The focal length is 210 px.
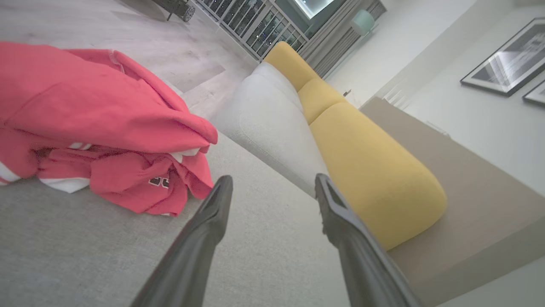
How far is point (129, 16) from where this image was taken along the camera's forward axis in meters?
1.480

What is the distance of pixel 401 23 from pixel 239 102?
2739mm

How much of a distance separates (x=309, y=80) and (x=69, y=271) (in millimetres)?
2970

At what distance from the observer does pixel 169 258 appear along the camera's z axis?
0.061m

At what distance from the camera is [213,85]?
5.715 ft

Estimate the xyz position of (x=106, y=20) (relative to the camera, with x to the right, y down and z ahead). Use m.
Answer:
(-1.012, -0.866, 1.209)

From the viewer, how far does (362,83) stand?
2.255 m

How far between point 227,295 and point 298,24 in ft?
13.771

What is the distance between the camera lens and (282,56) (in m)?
2.734

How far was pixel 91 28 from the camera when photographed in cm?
104.2

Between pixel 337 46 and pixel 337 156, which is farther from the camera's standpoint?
pixel 337 46

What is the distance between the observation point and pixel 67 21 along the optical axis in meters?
0.935

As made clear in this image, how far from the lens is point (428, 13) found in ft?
6.822

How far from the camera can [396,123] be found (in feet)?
4.769

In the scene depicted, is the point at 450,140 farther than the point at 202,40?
No

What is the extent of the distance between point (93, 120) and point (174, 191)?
11.8 cm

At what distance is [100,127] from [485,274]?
1219 mm

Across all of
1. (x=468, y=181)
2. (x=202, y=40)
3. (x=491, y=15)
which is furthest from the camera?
(x=202, y=40)

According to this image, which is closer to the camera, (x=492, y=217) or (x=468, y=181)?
(x=492, y=217)

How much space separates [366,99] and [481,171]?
1.289m

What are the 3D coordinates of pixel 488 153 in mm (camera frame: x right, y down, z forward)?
(1211, -48, 1103)

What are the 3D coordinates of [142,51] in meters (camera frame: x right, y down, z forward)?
(-0.810, -0.691, 1.267)

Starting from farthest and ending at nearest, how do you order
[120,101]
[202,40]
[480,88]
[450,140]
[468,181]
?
[202,40] → [480,88] → [450,140] → [468,181] → [120,101]
